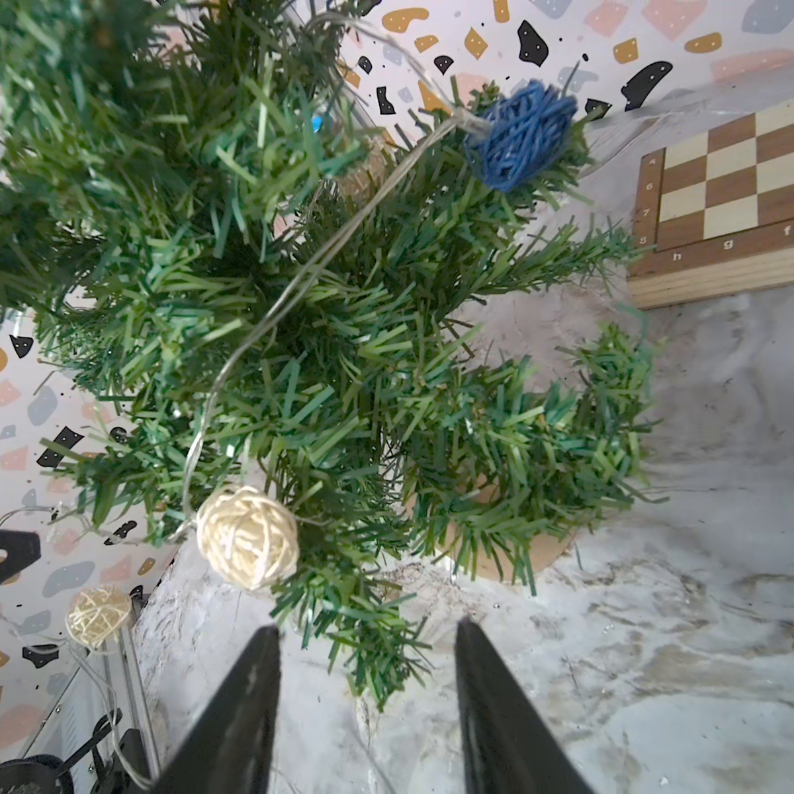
Considering the tree and the chessboard located at (x=771, y=200), the object farther from the gripper's fingertips is the chessboard.
To avoid the blue ball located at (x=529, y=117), the gripper should sidestep left.
Pushing the chessboard located at (x=771, y=200) to the blue ball moves it, in depth from the camera, closer
